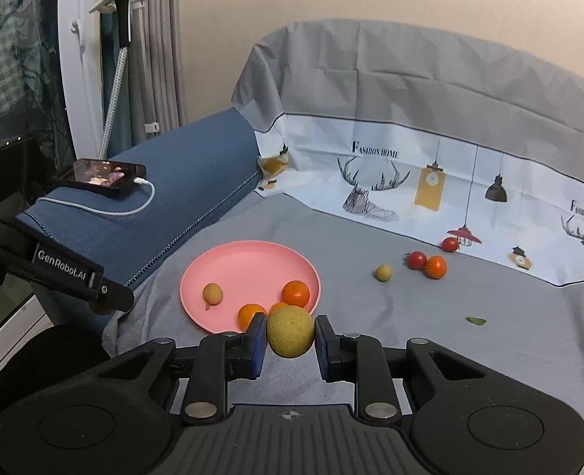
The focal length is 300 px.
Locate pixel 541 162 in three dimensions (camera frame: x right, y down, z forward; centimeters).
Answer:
(60.1, -18.9, 54.1)

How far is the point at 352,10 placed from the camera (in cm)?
67.7

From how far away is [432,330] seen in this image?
381 mm

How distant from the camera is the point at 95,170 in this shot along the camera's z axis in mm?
392

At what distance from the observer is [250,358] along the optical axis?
0.094 m

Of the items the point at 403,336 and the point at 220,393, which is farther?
the point at 403,336

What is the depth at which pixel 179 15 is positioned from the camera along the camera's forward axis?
87.0cm

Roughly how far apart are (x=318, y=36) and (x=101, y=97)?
72.9 cm

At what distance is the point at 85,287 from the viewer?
0.417 feet

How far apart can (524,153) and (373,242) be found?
455 millimetres

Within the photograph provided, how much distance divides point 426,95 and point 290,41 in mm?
363

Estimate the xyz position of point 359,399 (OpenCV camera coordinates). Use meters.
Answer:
(0.015, 0.036, 0.061)

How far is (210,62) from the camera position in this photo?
37.26 inches

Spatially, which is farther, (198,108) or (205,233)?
(198,108)

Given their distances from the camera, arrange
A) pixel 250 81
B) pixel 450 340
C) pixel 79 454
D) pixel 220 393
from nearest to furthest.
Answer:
pixel 79 454
pixel 220 393
pixel 450 340
pixel 250 81

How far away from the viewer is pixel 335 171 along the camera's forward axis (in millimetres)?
753

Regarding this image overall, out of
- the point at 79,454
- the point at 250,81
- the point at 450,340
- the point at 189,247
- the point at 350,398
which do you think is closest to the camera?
the point at 79,454

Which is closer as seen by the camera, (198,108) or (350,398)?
(350,398)

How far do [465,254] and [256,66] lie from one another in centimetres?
65.9

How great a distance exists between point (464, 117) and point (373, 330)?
535 mm

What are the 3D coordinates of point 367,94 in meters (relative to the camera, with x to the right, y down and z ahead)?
(0.178, -0.340, 0.655)

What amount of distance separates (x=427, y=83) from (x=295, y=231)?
1.518 ft

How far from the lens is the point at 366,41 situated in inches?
24.17
